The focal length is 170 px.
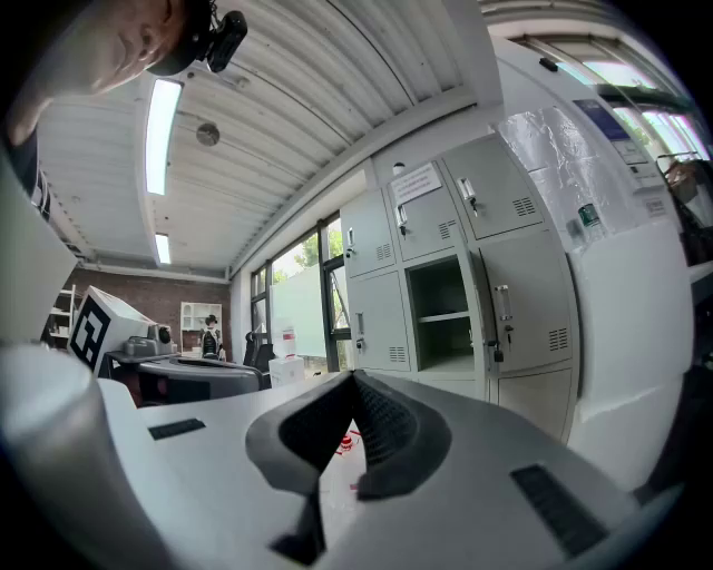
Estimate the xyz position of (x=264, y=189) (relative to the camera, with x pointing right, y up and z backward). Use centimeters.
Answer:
(-114.7, 120.5, -178.5)

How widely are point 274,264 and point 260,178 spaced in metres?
1.679

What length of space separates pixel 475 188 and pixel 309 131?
1551 mm

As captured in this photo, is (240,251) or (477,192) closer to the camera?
(477,192)

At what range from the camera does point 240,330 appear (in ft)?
10.263

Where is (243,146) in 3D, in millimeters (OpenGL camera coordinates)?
(-1093, 1355, -1163)

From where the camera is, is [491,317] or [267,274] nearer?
[491,317]

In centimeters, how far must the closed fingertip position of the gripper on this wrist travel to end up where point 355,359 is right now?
73.1

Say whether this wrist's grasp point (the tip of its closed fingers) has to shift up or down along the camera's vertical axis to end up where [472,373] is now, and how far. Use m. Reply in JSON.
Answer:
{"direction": "down", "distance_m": 0.243}

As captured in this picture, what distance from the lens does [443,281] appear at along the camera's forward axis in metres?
0.893

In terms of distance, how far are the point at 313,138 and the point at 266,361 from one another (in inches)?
105.38

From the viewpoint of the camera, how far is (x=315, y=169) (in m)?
1.658

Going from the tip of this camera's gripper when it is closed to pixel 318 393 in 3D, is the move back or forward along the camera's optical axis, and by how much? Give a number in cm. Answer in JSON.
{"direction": "back", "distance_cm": 3.3}

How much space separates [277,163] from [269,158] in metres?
0.107

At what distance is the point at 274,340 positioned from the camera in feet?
5.228

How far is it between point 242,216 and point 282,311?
1620 millimetres

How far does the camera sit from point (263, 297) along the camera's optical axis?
10.103 ft

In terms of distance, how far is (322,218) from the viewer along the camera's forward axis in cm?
209.8

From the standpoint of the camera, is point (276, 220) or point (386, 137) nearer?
point (386, 137)

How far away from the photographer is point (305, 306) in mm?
2245

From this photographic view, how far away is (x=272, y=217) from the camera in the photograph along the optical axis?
228.8 centimetres

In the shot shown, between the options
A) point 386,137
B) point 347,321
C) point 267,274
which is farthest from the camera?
point 267,274

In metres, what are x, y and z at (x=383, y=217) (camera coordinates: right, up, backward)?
(0.128, 0.322, -0.752)

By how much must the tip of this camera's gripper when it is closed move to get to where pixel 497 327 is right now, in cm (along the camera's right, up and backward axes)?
(45.3, -8.0, -32.8)

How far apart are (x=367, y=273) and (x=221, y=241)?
10.503 feet

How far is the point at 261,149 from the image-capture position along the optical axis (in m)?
1.267

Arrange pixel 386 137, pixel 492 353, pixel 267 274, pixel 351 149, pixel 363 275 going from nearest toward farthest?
1. pixel 492 353
2. pixel 363 275
3. pixel 386 137
4. pixel 351 149
5. pixel 267 274
